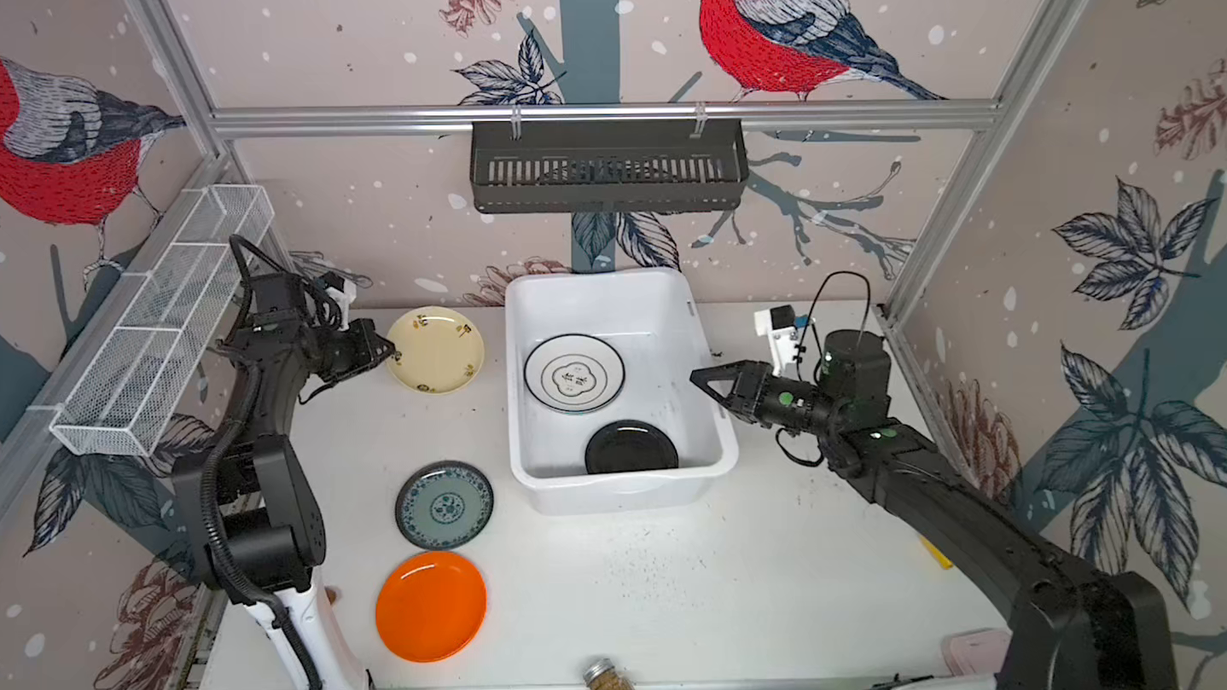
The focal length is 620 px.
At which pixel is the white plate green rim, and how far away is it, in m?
(567, 373), 1.118 m
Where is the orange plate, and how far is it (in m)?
(433, 603), 0.868 m
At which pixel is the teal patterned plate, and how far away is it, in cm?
(444, 503), 97.0 cm
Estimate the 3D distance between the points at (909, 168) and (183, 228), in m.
1.123
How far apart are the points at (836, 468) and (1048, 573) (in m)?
0.207
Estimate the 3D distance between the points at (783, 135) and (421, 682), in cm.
97.5
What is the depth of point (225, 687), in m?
0.815
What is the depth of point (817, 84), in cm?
93.9
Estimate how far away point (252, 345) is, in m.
0.678
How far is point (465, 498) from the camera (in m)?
0.978
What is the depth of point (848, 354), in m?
0.642
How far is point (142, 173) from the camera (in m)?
0.835
